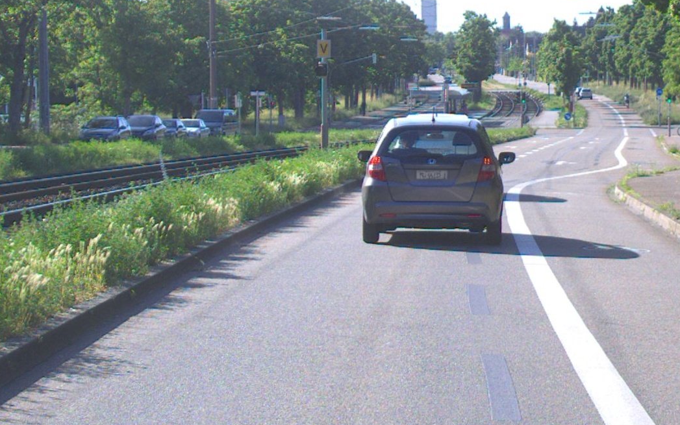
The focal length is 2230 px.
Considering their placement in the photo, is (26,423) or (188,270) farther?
(188,270)

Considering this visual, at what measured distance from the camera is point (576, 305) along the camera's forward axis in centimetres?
1790

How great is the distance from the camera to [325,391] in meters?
12.2

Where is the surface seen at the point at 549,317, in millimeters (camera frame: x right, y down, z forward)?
(1584, 794, 16867)

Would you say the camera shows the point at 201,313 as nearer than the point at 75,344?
No

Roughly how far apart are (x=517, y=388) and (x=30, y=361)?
109 inches

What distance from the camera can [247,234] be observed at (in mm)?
25441

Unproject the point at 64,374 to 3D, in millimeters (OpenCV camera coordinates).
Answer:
(-1600, 935, 13063)

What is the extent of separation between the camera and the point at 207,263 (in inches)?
857

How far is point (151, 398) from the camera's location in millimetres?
11955

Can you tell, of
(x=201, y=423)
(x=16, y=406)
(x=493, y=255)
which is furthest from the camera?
(x=493, y=255)

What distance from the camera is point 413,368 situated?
1345 centimetres

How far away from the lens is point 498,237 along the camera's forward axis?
27.2 metres

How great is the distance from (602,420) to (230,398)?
6.94 feet

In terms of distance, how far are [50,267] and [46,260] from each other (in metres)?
0.08

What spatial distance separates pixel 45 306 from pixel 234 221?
11631mm

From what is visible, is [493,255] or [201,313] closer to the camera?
[201,313]

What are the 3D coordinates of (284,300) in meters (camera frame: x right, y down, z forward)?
(-0.45, 0.71, 18.15)

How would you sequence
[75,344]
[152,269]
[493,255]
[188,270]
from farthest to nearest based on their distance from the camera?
[493,255], [188,270], [152,269], [75,344]

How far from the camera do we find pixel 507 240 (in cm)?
2580

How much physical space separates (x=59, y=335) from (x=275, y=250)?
35.5ft

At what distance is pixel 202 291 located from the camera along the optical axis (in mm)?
18973

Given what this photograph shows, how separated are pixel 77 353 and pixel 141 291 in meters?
3.22
